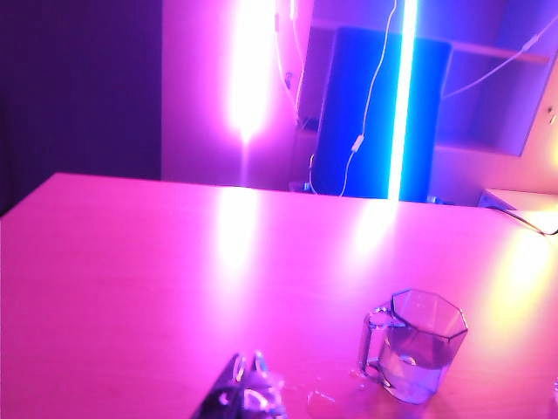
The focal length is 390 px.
<question>Planning a pinch grasp: is the mug narrower than the 20 cm finger gap?</question>
<answer>Yep</answer>
